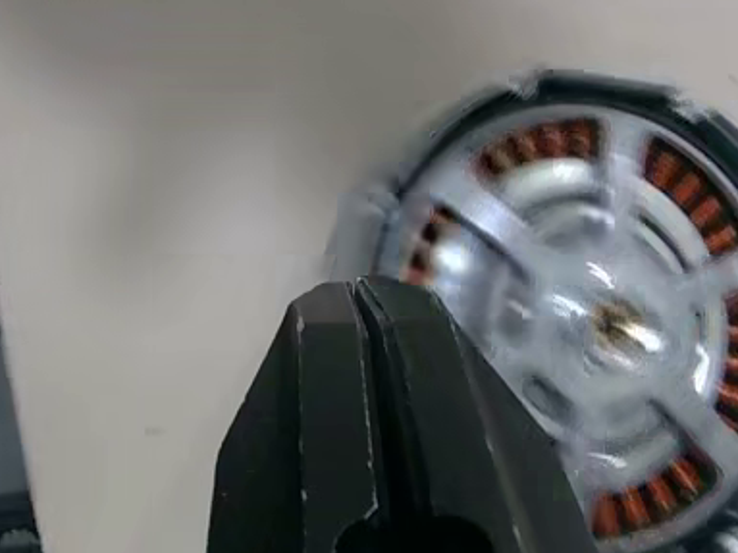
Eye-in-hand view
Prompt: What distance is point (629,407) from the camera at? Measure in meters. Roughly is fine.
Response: 0.13 m

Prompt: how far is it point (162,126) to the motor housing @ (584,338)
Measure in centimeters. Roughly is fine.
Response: 9 cm

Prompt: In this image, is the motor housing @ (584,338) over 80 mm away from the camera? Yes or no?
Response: yes

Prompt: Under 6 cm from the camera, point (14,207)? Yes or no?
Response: no

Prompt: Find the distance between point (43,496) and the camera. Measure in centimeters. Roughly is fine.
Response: 14 cm

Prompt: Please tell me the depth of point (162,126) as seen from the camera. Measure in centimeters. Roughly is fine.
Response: 15 cm

